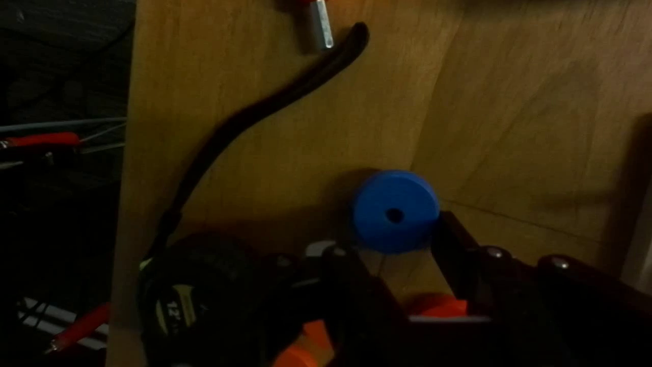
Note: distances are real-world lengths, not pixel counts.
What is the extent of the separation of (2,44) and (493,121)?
1525 millimetres

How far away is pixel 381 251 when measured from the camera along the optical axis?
0.546ft

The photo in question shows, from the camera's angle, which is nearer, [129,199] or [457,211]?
[457,211]

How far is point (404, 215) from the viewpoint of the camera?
0.161 metres

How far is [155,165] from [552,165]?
189mm

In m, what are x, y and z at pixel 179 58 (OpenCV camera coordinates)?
(-0.071, -0.061, 0.179)

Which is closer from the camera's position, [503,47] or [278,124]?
[503,47]

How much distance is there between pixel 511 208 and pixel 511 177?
1.4 cm

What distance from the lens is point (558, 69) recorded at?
15.3 centimetres

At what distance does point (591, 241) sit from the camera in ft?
0.541

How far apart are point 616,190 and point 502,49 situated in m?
0.077

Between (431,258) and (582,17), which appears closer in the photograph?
(582,17)

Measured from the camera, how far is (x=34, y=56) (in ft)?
3.776

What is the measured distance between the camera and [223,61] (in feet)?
0.577

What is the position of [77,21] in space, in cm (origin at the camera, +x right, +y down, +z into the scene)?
(-73.8, -48.2, 110.1)

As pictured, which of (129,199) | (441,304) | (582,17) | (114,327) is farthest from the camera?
(114,327)

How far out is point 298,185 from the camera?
0.600 feet

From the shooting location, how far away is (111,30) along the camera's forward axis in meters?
1.089

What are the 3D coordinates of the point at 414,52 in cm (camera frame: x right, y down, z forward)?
(3.7, -5.7, 16.1)

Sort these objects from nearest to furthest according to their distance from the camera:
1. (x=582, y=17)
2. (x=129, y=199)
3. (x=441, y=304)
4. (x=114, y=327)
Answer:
(x=582, y=17) < (x=441, y=304) < (x=129, y=199) < (x=114, y=327)

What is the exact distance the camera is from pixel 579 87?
153 millimetres

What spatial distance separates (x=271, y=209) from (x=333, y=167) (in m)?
0.038

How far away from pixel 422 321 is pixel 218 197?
0.419 ft
